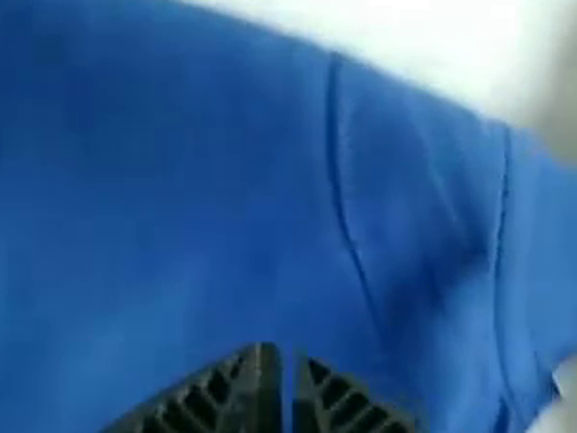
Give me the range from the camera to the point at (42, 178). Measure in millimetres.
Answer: 181 mm
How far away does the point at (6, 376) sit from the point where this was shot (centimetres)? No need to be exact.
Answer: 18 cm
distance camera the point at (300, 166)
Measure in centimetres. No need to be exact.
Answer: 18 cm
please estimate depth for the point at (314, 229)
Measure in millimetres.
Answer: 185 mm
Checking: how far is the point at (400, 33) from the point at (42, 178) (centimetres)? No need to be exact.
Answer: 8 cm
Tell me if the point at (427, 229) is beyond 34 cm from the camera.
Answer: nope
